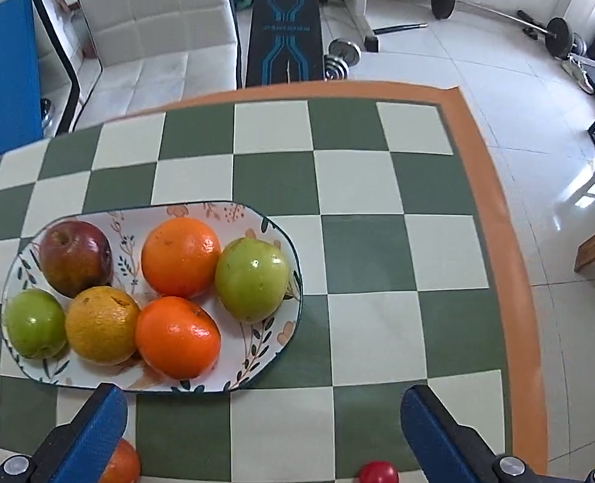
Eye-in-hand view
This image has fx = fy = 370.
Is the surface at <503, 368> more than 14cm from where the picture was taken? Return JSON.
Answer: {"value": true}
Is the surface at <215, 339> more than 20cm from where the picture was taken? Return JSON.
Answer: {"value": true}
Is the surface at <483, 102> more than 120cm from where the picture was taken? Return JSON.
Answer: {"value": true}
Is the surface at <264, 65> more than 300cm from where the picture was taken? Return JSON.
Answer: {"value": false}
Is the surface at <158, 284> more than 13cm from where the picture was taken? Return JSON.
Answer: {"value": true}
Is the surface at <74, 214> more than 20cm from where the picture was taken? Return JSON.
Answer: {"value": true}
